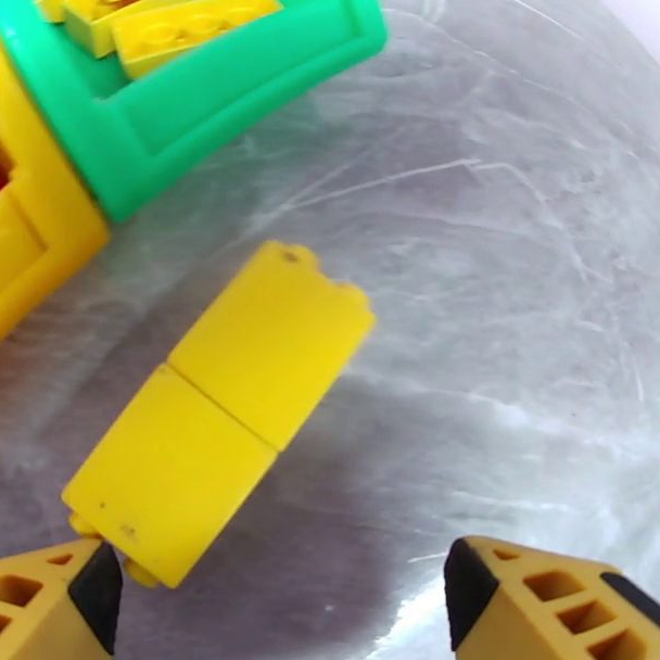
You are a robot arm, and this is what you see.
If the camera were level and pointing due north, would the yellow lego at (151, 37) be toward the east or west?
West.
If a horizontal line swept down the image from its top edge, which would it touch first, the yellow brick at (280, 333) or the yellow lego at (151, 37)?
The yellow lego.
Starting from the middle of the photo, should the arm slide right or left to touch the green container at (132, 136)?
Left.
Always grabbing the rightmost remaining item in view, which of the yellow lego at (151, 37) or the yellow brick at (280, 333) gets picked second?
The yellow lego.
